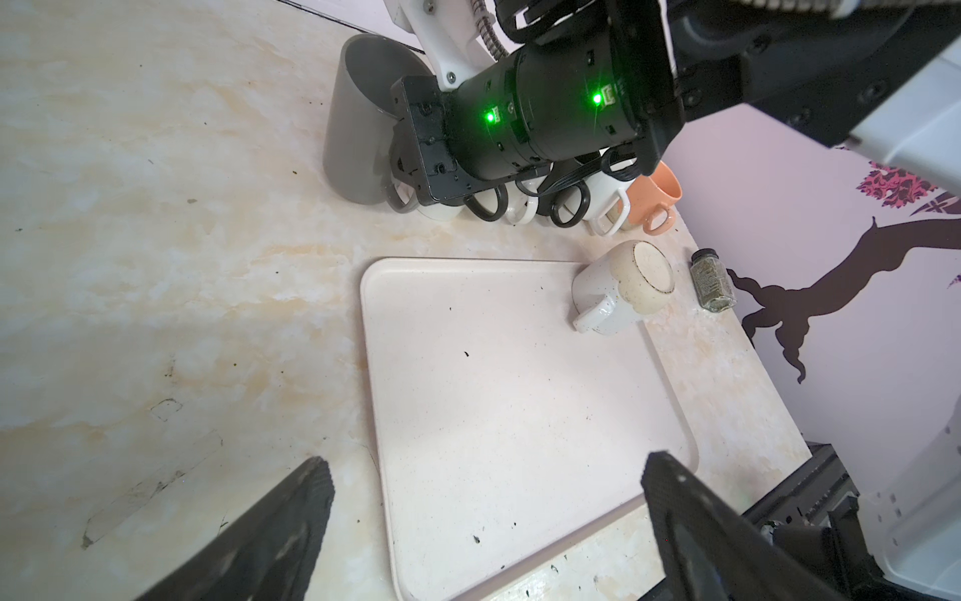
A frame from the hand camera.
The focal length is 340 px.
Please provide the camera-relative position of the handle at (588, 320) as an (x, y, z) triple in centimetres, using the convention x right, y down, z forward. [12.0, 3.8, 39.5]
